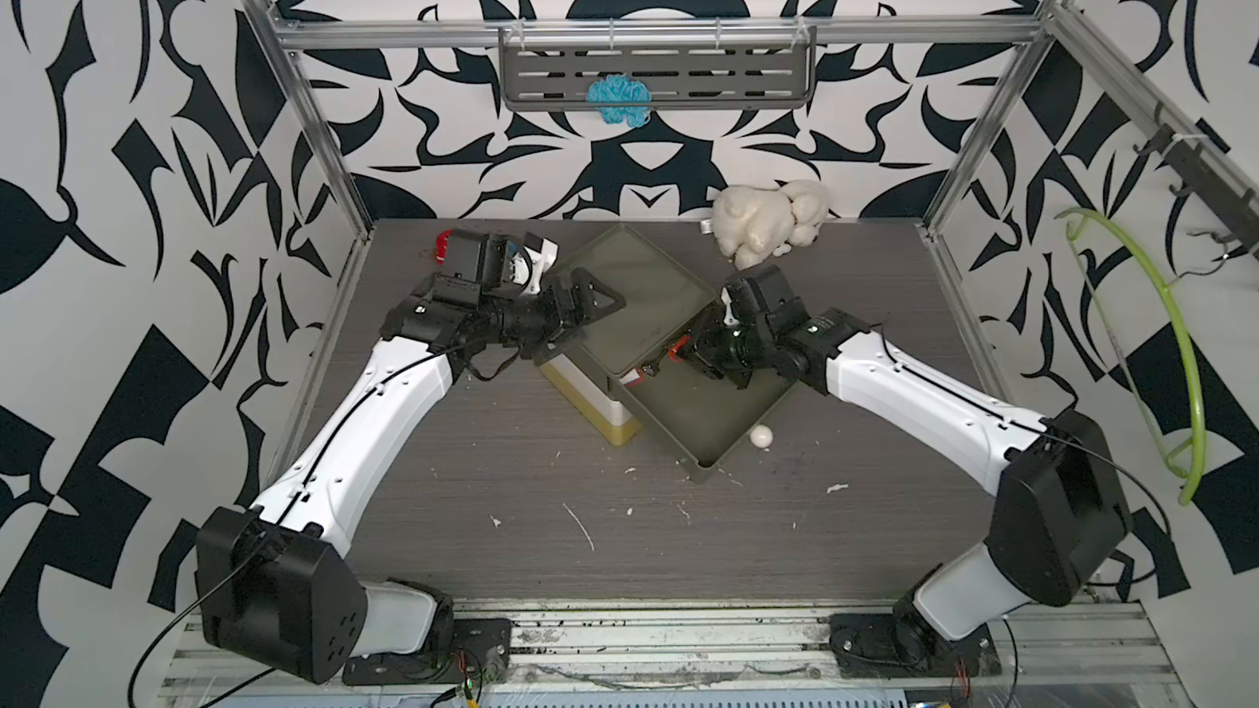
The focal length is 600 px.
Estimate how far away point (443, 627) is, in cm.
66.0
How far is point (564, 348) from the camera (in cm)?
76.3
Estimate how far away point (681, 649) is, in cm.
76.5
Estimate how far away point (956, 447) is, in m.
0.50
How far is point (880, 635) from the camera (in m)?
0.76
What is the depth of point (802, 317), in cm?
66.6
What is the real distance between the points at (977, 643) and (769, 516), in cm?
28.3
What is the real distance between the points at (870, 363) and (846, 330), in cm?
5.8
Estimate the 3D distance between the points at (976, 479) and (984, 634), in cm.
41.4
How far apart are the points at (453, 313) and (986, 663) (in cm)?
76.4
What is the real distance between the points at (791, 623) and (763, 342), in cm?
40.0
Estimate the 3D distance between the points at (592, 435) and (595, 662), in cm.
30.2
